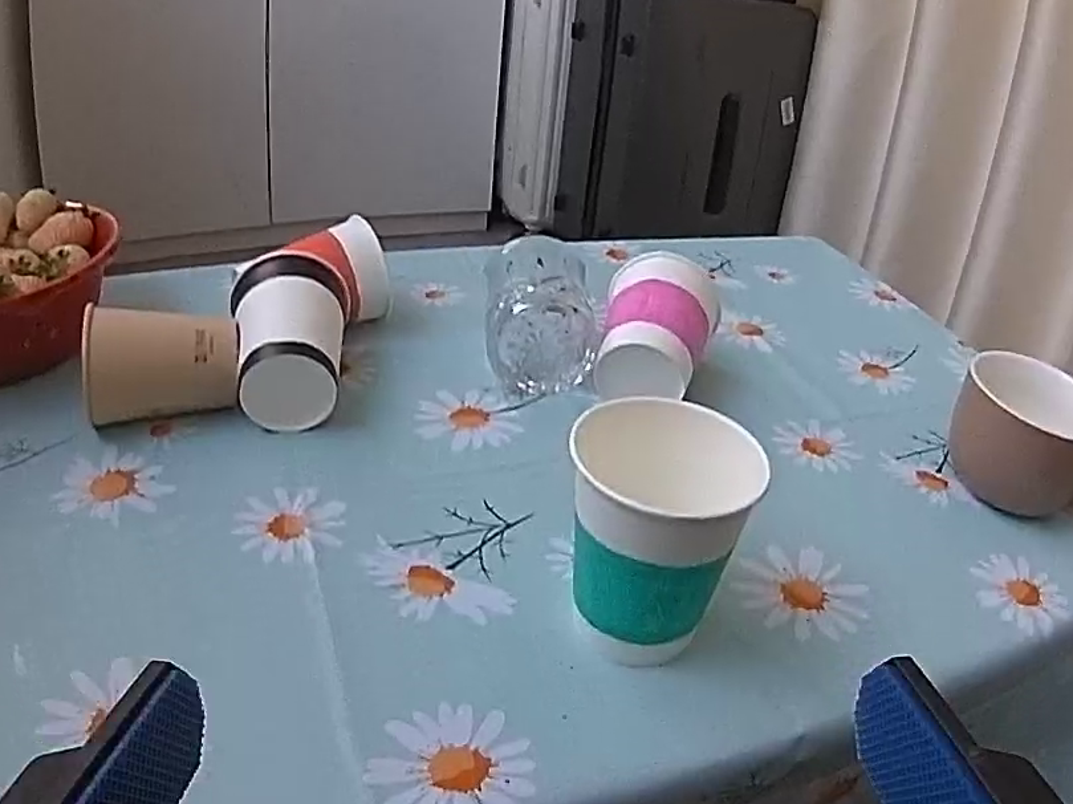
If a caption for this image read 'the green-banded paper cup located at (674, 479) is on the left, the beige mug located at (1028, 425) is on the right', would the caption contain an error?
no
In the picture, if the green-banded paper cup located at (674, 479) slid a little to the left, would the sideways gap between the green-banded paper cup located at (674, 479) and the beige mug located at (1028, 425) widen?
yes
